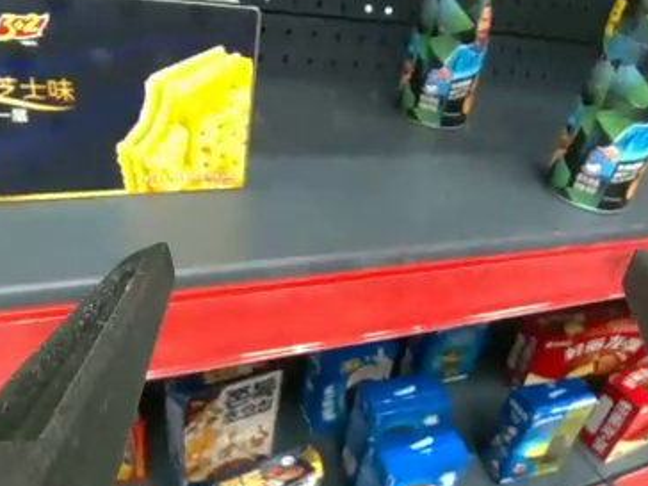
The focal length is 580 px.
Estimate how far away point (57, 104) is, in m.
0.27
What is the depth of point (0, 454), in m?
0.08
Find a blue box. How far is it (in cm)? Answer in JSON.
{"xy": [549, 408], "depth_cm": 66.6}
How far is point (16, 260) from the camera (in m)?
0.25
